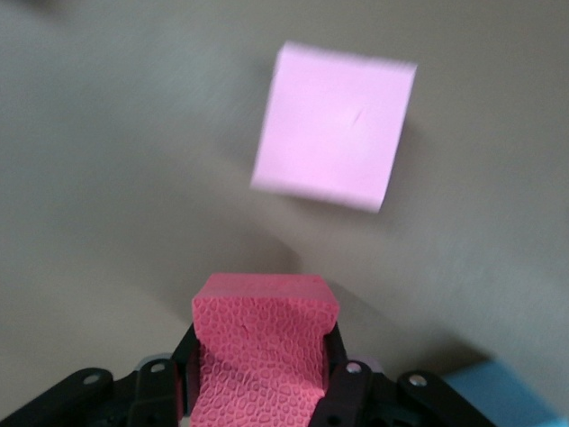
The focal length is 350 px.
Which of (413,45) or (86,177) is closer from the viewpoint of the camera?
(413,45)

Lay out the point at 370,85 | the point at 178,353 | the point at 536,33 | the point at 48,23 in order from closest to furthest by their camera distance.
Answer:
the point at 178,353, the point at 370,85, the point at 536,33, the point at 48,23

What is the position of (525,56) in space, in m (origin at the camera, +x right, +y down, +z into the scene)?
(0.139, -0.091, 0.201)

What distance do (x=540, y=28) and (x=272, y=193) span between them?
0.181m

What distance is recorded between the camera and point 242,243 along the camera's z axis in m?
0.222

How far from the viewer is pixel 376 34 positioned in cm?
20.7

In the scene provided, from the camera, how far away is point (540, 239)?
0.206 meters

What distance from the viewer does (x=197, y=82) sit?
21.8 centimetres

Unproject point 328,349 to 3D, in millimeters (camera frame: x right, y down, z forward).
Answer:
(16, 52, 131)

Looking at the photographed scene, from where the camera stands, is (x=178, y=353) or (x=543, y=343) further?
(x=543, y=343)

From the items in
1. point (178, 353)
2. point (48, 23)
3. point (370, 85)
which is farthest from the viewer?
point (48, 23)

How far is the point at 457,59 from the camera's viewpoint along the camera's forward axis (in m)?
0.204

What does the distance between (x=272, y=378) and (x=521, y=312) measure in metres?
0.165

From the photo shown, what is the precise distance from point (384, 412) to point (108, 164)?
0.693 ft

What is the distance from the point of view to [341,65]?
15.2cm

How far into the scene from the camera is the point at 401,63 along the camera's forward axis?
0.680 feet

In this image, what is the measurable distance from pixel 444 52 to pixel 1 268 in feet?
1.048

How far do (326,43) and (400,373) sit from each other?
209 millimetres

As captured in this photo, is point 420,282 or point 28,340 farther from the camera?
point 28,340

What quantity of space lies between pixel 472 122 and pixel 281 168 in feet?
0.416

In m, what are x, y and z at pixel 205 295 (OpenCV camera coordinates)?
(-0.031, 0.033, 0.139)

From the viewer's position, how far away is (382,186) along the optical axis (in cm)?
15.4

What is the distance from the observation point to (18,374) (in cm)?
24.2
